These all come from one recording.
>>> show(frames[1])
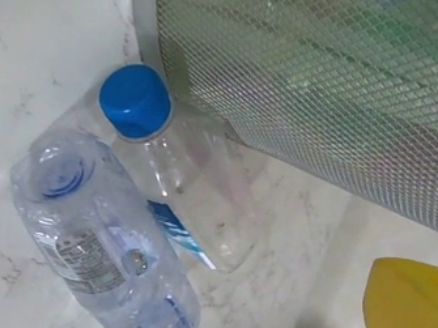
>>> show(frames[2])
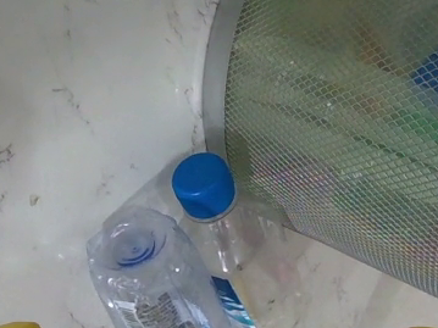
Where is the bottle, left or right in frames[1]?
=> left
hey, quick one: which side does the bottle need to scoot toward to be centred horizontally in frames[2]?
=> right
